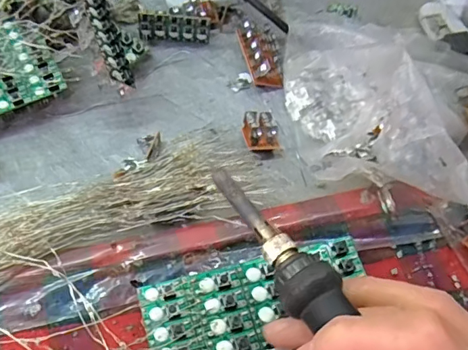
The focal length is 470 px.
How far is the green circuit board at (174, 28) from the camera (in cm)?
30.9
